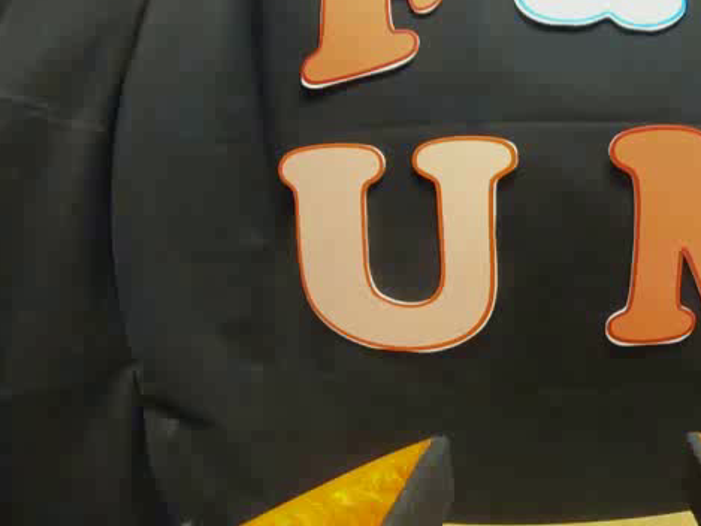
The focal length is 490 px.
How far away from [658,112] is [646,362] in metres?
0.339

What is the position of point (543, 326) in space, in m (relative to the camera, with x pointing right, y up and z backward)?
(0.216, -0.085, -0.510)

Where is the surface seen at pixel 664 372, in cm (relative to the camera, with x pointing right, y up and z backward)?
(35.4, -15.7, -45.9)

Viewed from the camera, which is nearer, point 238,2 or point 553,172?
point 553,172

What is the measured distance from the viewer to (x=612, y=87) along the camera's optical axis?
44.4 centimetres

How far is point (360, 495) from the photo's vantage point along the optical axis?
115mm

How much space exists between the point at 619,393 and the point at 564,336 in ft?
0.357

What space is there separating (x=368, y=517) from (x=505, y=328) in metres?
0.461

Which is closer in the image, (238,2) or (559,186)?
(559,186)

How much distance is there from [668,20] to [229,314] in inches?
28.31

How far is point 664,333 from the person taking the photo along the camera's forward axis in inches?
17.70

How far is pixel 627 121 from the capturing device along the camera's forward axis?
441mm

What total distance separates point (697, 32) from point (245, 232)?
660 millimetres

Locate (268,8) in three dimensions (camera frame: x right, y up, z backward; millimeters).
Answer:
(-169, 419, -640)

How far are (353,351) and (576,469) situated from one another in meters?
0.331

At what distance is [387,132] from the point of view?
0.561m

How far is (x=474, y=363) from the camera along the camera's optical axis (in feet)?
1.800

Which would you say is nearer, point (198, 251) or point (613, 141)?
point (613, 141)

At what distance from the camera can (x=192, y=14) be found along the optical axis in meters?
0.671

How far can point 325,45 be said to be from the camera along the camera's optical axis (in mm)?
592

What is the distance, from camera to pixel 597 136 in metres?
0.458
